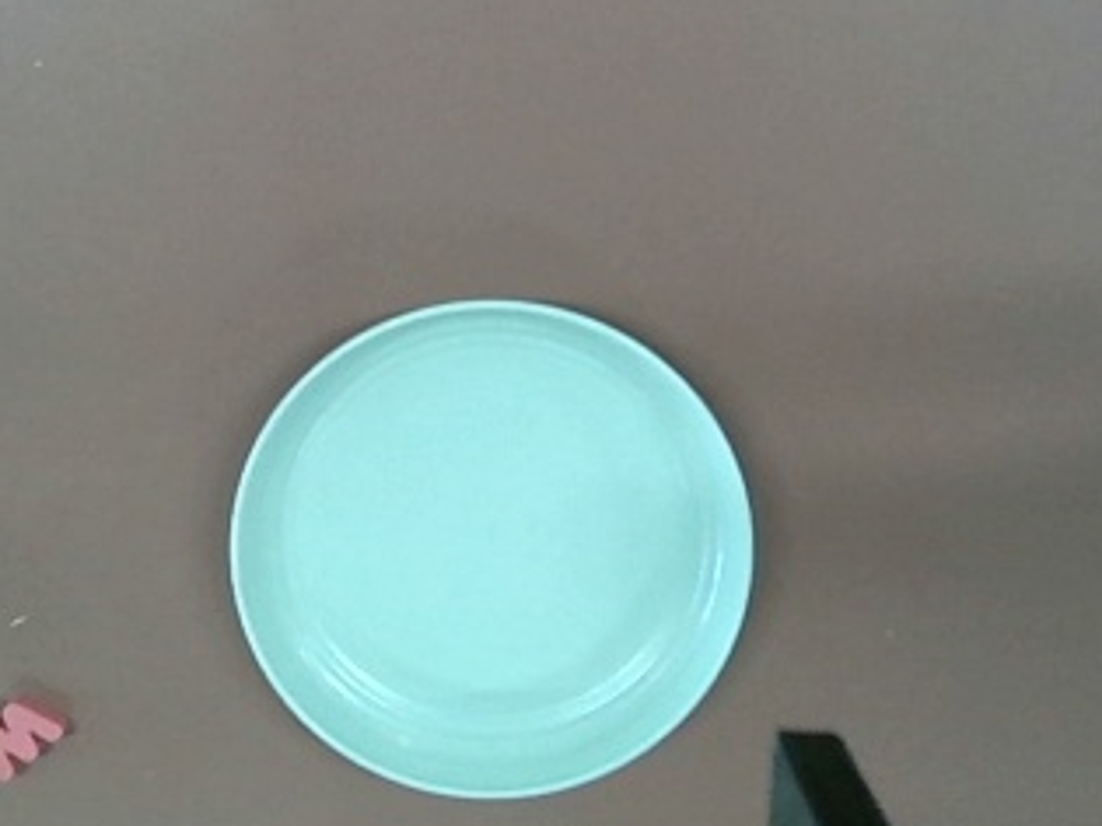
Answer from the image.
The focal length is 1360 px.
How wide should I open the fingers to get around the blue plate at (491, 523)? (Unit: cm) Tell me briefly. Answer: To fit around the blue plate at (491, 523), the fingers should spread 19.8 cm.
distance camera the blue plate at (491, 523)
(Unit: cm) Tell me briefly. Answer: Seen from the camera, the blue plate at (491, 523) lies at a depth of 53.5 cm.
